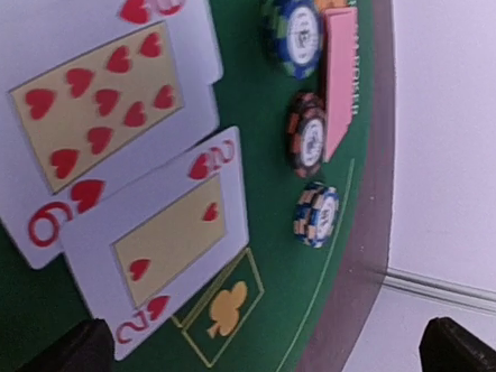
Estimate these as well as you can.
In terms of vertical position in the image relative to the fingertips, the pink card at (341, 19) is further up.
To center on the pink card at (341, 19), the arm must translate right.
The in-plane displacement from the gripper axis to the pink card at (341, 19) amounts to 4.8 cm to the right and 6.8 cm up.
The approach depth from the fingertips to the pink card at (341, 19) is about 17.5 cm.
